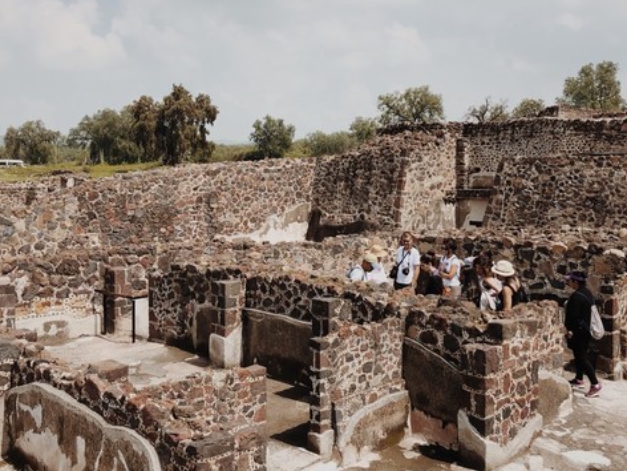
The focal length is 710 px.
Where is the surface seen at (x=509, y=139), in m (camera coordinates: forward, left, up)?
(26.03, -7.23, 3.55)

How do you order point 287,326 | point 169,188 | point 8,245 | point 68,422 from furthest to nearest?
1. point 169,188
2. point 8,245
3. point 287,326
4. point 68,422

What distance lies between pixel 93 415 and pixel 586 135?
71.3 feet

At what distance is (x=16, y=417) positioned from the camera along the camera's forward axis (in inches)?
294

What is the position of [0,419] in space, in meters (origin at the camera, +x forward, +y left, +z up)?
(7.65, 3.29, -1.93)

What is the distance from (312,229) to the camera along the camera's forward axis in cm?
2199

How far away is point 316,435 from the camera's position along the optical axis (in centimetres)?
732

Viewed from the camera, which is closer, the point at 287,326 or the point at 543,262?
the point at 287,326

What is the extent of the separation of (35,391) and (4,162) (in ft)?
217

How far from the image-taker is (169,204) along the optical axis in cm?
1948

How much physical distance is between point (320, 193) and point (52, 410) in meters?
15.6

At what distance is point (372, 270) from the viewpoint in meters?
11.5

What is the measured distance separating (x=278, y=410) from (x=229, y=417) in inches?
77.3

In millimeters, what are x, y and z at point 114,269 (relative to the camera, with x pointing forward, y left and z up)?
(12331, 3413, -576)

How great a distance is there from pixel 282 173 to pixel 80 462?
15680 millimetres

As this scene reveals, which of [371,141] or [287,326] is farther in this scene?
[371,141]

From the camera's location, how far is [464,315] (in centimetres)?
786

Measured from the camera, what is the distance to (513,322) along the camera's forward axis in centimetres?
736

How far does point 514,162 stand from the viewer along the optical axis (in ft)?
58.5

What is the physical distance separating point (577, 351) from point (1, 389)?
22.5 feet

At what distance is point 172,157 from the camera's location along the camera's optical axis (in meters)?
51.8

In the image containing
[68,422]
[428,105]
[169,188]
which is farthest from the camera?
[428,105]

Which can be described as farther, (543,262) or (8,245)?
(8,245)
